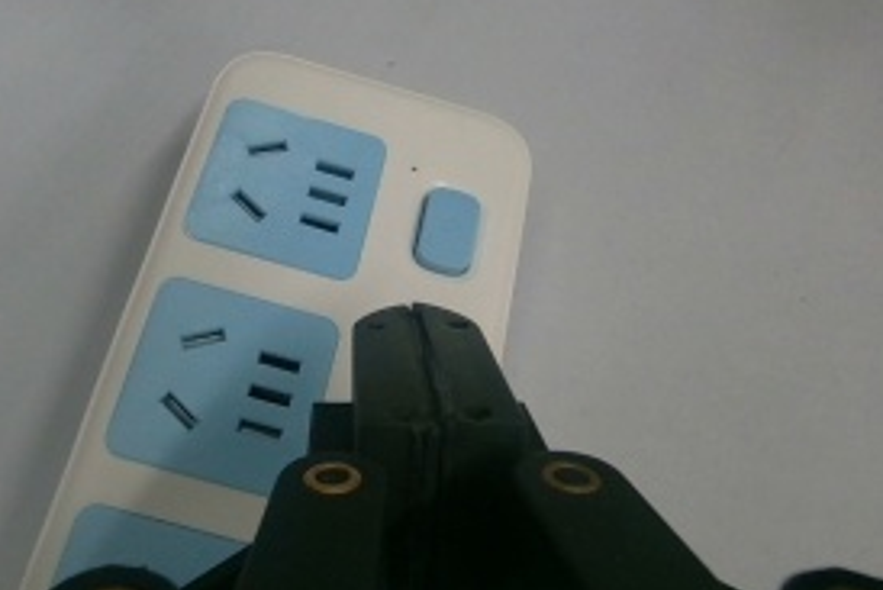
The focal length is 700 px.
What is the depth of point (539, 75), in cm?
19.5
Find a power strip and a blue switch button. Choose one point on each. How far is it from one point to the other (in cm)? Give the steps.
Power strip: pixel (346, 204), depth ≈ 14.0 cm
Blue switch button: pixel (446, 230), depth ≈ 14.0 cm
Difference across the image ≈ 2.1 cm
Depth difference = 14.0 − 14.0 = 0.0 cm
Straight-line distance = √(difference across the image² + depth difference²) = √(2.1² + 0.0²) = 2.1 cm
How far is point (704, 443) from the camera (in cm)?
16.3
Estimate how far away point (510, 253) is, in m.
0.14
